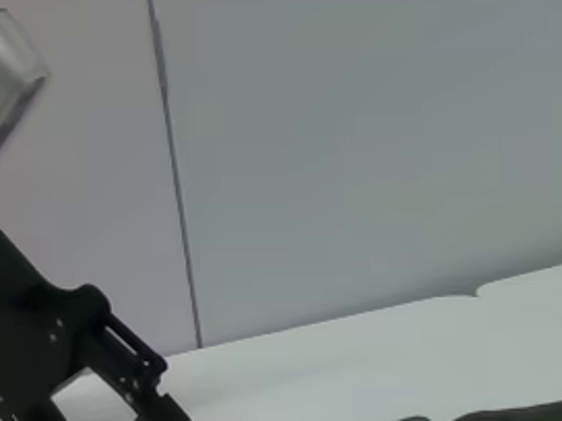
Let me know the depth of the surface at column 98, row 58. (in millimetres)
In this image, the depth of the surface at column 98, row 58 is roughly 845 mm.
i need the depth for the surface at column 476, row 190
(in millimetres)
The camera sees the surface at column 476, row 190 at a depth of 970 mm.
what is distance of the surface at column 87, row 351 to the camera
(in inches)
The depth of the surface at column 87, row 351 is 24 in.
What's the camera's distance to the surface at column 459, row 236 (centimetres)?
The surface at column 459, row 236 lies at roughly 97 cm from the camera.
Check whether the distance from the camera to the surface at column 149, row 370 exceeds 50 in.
No.
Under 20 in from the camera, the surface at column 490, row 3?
No.
